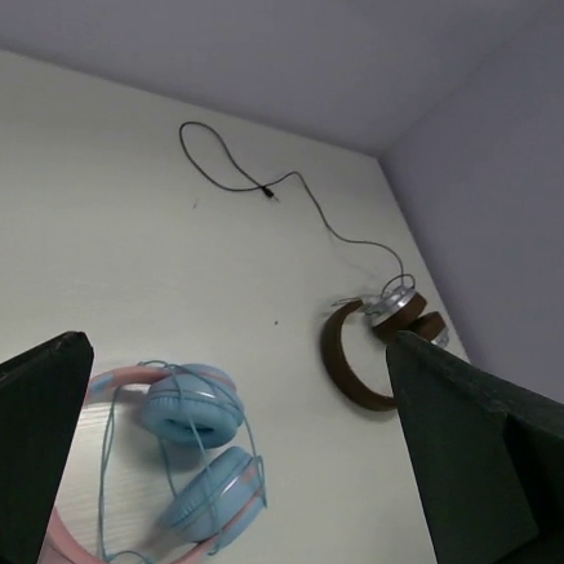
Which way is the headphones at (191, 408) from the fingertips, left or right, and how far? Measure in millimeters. For the headphones at (191, 408): 47 mm to the left.
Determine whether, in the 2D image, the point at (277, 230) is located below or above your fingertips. In the 2D image, the point at (277, 230) is above the fingertips.
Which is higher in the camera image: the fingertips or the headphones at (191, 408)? The fingertips are higher in the camera image.
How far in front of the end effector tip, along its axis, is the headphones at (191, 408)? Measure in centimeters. About 10.2 cm.
